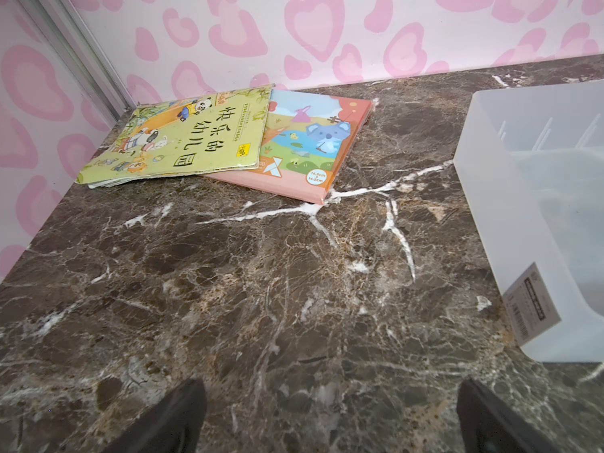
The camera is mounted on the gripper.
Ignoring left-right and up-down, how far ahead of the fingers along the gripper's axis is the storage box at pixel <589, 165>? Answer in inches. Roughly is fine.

~6 in

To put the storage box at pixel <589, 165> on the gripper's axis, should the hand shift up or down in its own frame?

up

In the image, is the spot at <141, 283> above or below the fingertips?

above

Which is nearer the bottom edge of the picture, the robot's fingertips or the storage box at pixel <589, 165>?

the robot's fingertips

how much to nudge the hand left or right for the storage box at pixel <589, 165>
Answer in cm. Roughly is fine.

21 cm right

